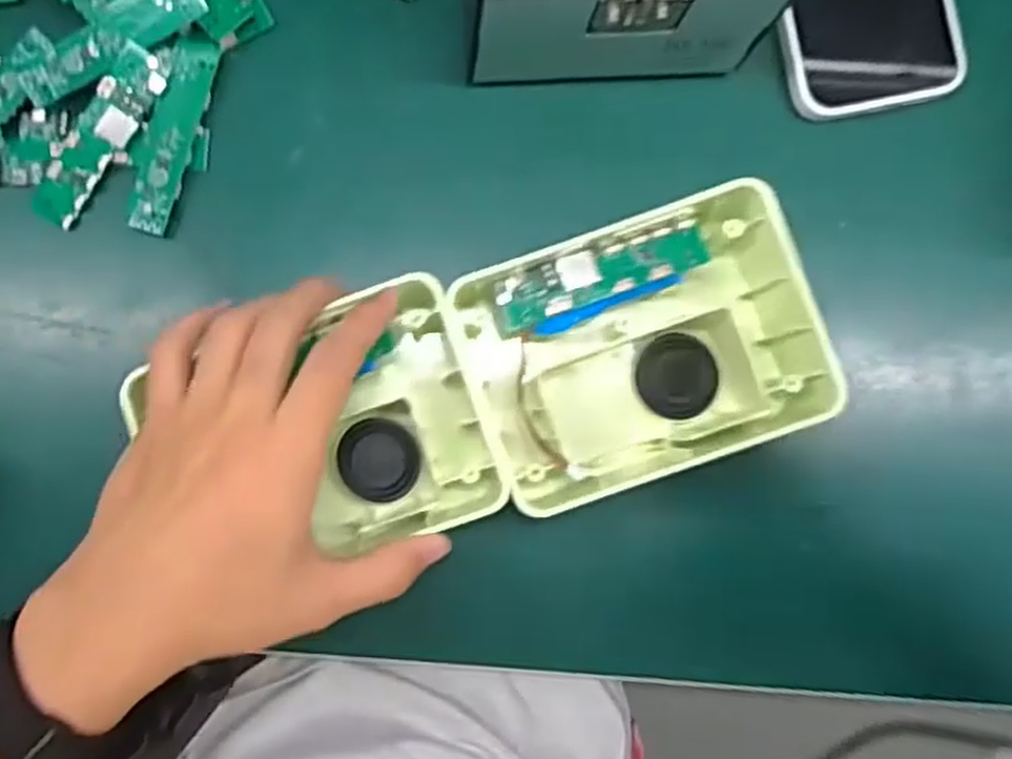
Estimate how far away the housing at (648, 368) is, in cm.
35.4
